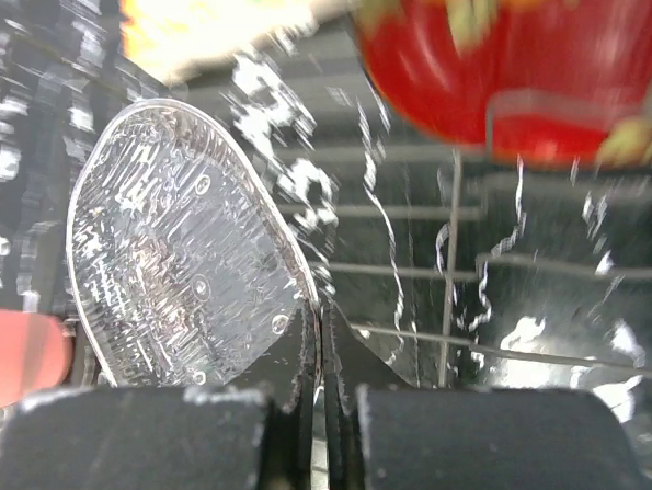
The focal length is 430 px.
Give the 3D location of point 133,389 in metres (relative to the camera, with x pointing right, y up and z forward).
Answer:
(-0.015, -0.012, 0.034)

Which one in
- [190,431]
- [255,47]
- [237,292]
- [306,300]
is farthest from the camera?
[255,47]

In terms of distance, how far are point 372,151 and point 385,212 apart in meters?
0.04

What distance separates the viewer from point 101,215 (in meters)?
0.19

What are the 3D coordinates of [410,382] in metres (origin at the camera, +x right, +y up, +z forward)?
(0.045, -0.074, 0.229)

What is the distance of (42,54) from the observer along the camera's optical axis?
0.38m

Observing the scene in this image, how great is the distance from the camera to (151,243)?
0.18m

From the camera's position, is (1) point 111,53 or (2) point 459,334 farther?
(1) point 111,53

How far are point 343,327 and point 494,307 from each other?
5.24 inches

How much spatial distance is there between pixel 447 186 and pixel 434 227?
0.02 metres

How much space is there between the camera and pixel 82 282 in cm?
19.3

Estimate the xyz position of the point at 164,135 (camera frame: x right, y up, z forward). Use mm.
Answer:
(-65, 44, 175)

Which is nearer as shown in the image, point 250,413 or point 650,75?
point 250,413

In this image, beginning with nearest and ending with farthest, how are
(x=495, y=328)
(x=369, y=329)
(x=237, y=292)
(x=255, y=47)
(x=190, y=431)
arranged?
(x=190, y=431), (x=237, y=292), (x=495, y=328), (x=369, y=329), (x=255, y=47)

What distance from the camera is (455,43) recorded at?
0.520 ft

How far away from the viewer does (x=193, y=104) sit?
31.2 cm

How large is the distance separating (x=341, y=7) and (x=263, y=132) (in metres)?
0.09

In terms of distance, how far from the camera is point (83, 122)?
13.74 inches

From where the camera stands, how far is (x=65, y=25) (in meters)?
0.38

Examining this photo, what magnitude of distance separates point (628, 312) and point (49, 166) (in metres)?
0.41

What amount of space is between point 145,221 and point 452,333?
0.527ft

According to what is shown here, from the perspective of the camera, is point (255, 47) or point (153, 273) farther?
point (255, 47)

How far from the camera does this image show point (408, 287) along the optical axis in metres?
0.24
